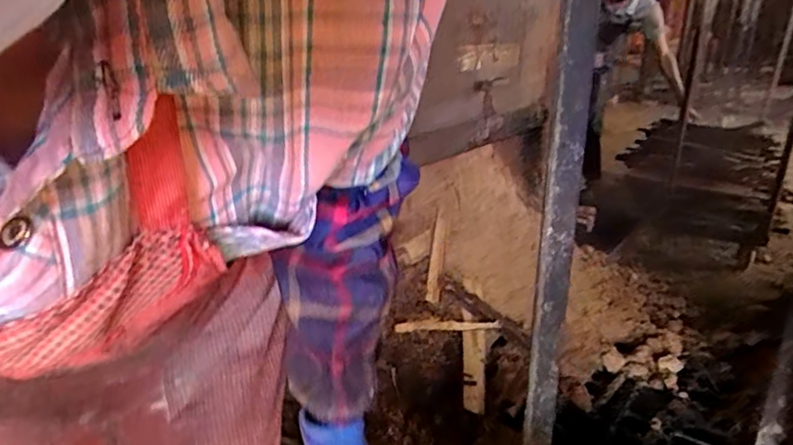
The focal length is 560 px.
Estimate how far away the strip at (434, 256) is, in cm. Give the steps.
Opposite edges: (442, 212), (431, 303)
Physical span ≈ 29.7 cm
Span in the image = √((442 - 431)² + (303 - 212)²) = 92 px
Distance = focal length · physical span / span in the image = 560 · 29.7 / 92 = 180.8 cm
